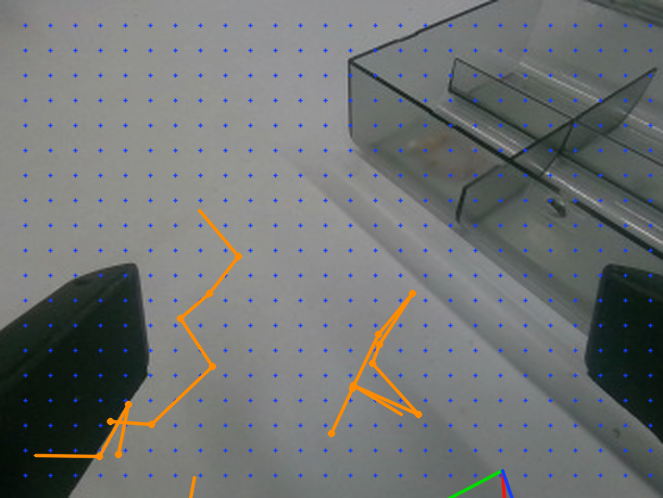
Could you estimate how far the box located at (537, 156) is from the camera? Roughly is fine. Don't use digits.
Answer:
seventeen centimetres
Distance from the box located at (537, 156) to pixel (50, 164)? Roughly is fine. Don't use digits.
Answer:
twenty-one centimetres
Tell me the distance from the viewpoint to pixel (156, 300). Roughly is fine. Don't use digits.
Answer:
fifteen centimetres
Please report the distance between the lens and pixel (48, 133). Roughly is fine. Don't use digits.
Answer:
twenty-one centimetres
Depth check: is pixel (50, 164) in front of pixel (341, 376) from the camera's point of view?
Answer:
no
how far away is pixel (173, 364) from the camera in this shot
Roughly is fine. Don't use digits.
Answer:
fourteen centimetres
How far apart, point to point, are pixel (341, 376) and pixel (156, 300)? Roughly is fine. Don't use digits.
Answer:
seven centimetres
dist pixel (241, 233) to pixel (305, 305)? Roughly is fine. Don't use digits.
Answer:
four centimetres
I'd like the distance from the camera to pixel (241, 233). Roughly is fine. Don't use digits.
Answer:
seventeen centimetres
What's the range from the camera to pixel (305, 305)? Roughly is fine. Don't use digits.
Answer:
fifteen centimetres
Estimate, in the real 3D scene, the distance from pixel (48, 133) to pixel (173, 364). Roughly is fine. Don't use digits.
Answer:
fifteen centimetres
